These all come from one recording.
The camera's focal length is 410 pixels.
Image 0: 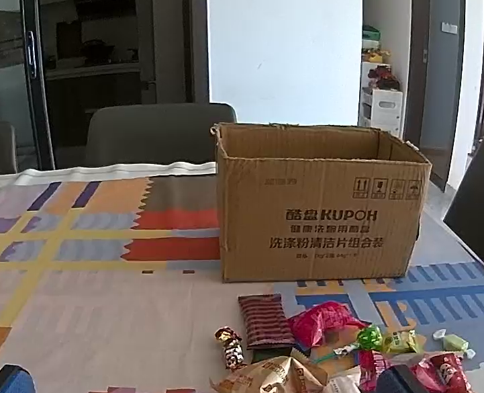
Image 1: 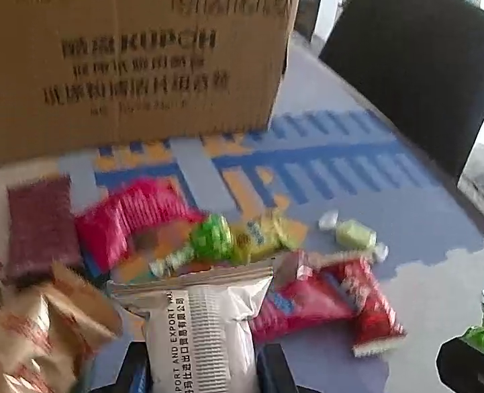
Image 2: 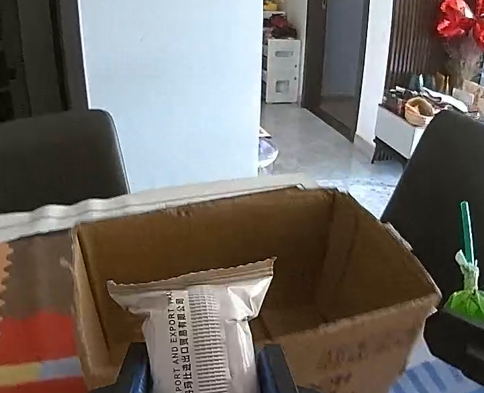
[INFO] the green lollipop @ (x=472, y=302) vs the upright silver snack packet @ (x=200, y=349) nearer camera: the upright silver snack packet
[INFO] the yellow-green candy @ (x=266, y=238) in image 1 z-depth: 0.240 m
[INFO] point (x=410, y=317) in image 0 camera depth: 0.414 m
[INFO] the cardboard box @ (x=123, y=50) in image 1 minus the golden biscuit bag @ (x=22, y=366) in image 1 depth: 0.131 m
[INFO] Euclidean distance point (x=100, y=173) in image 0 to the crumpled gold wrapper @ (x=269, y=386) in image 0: 0.683 m
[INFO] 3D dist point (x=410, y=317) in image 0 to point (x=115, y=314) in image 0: 0.322 m
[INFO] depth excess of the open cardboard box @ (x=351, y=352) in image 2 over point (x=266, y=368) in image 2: 0.141 m
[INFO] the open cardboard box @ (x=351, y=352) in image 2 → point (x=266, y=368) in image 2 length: 0.164 m
